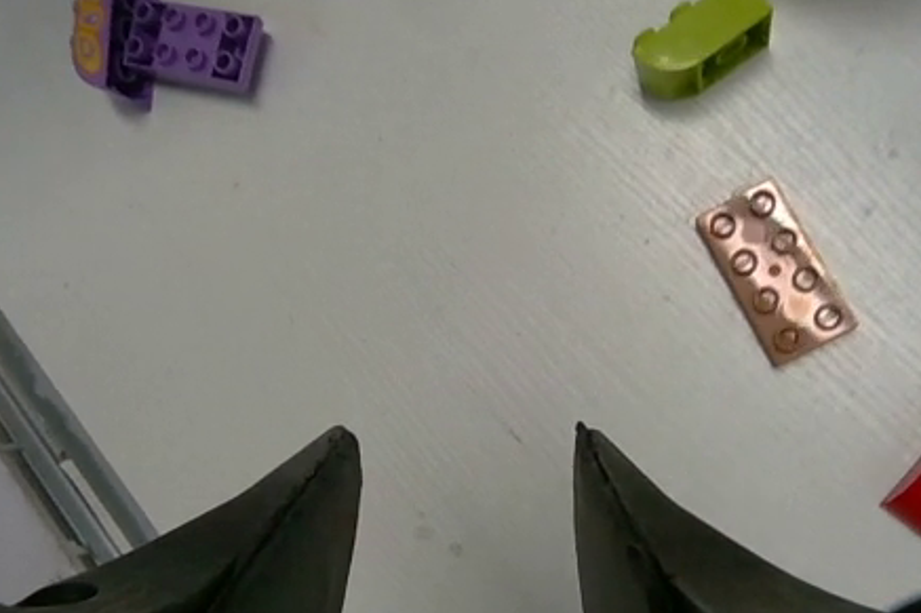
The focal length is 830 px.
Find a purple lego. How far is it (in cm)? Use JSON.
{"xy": [135, 38], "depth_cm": 36.6}
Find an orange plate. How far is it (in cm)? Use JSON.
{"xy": [791, 302], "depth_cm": 30.1}
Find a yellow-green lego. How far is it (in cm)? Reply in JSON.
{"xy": [717, 32], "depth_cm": 29.0}
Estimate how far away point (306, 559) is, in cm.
11.1
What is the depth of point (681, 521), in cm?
10.1
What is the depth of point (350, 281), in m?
0.357
